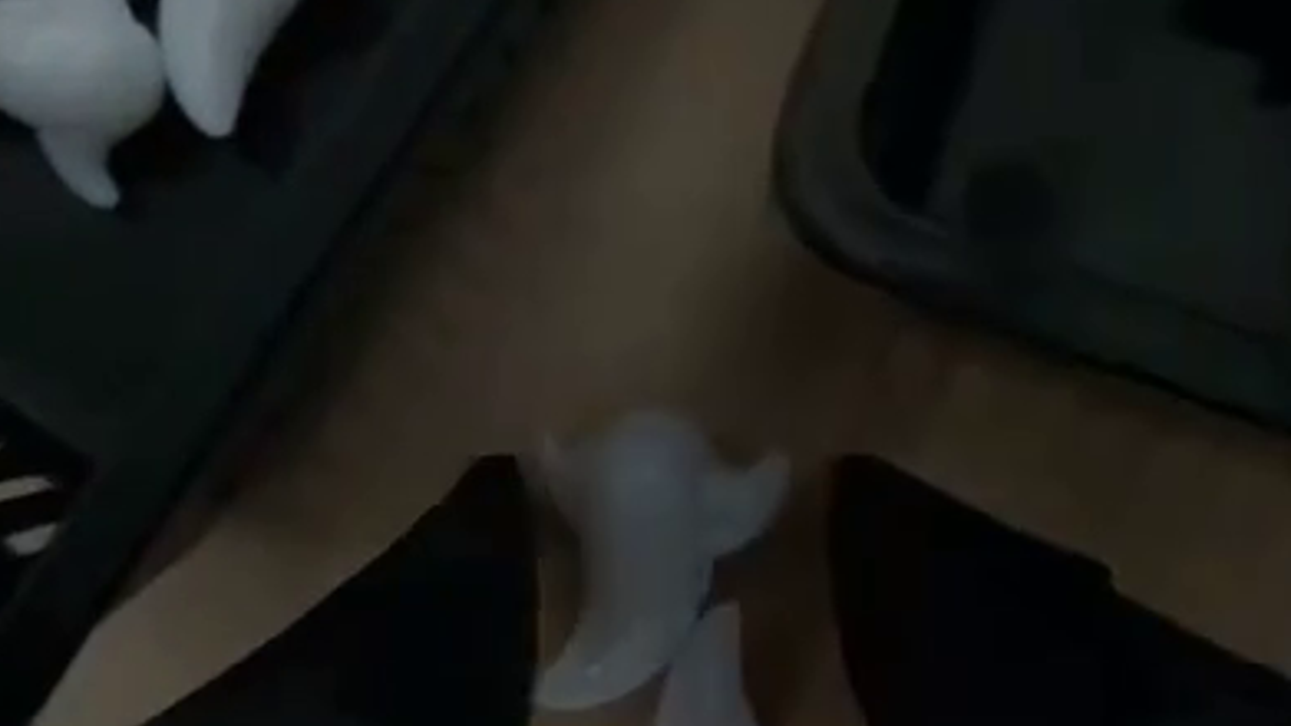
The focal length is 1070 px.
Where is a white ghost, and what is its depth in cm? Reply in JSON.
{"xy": [658, 506], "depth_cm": 9.9}
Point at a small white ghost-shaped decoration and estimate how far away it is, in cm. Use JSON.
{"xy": [51, 57], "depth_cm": 9.9}
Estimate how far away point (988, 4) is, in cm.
10.3
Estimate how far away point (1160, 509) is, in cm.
9.8
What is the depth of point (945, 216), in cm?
10.0
